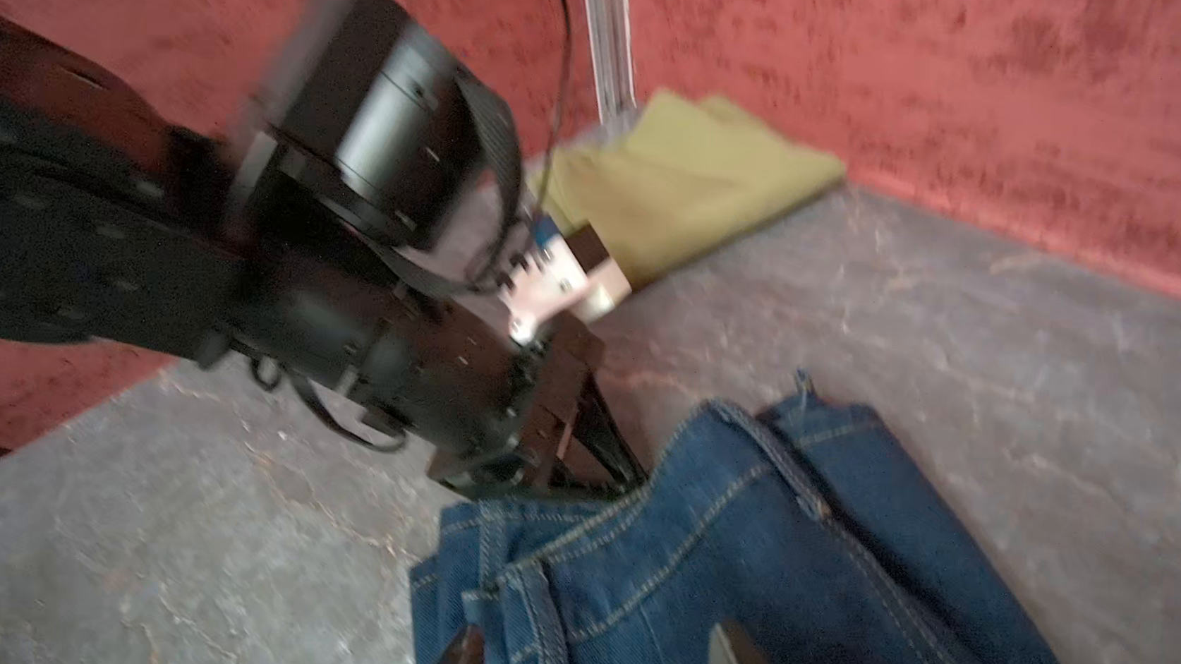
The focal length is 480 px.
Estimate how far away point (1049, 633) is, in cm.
20.2
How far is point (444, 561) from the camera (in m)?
0.236
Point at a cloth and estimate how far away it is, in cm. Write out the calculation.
Pixel: (789, 526)
Opposite edges: (411, 601), (1016, 601)
Apparent size = 1016 - 411 = 605 px
Real size ≈ 26.3 cm
Depth = focal length * real size / apparent size = 480 * 26.3 / 605 = 20.9 cm
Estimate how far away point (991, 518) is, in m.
0.233
